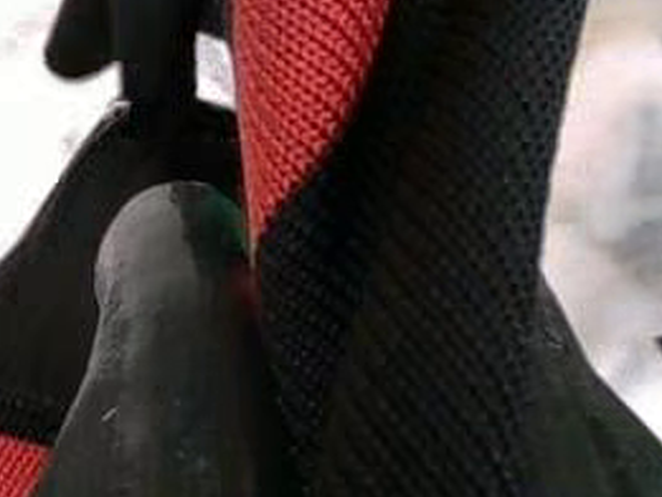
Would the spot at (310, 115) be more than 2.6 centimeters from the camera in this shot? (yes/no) Yes.
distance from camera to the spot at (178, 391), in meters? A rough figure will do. 0.06 meters.
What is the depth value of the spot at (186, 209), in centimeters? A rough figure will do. 8 centimeters.
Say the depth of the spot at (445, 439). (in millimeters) 56 millimeters.
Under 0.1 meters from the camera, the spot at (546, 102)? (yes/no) Yes.
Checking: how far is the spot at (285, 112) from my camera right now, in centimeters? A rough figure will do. 6 centimeters.
